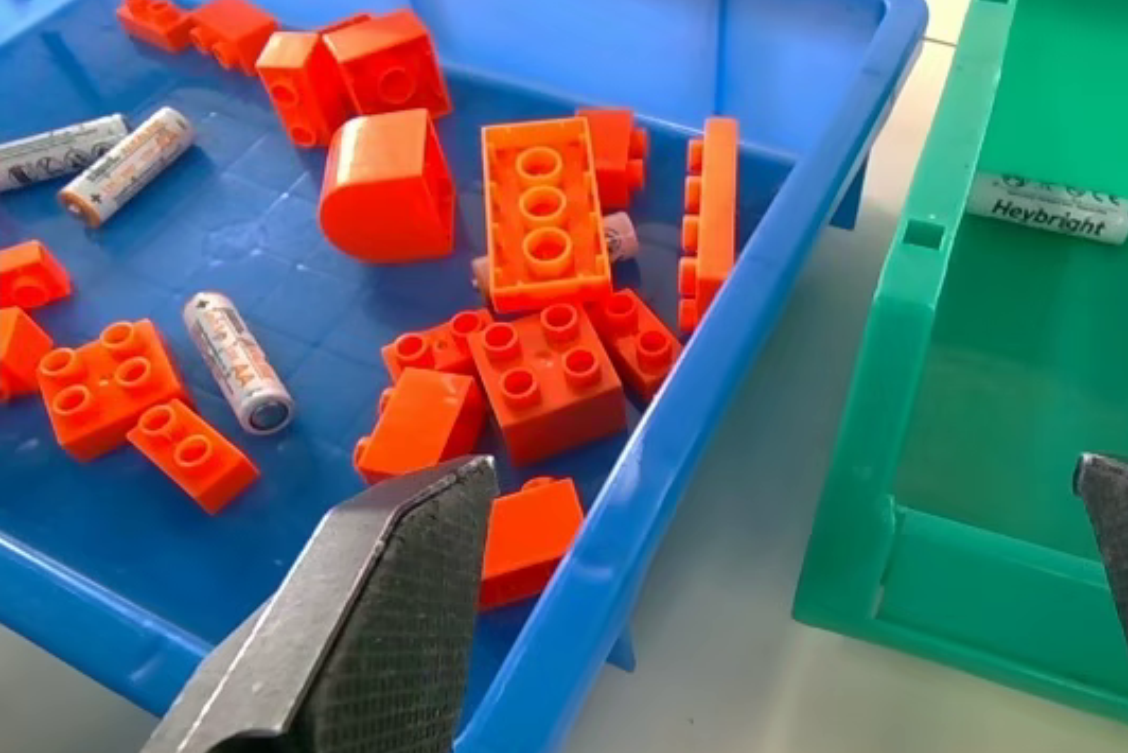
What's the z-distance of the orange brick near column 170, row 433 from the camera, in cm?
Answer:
21.0 cm
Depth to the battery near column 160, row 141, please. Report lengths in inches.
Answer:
11.2 in
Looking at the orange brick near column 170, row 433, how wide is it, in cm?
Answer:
1.6 cm
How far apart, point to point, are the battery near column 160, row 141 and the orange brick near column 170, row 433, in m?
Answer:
0.135 m
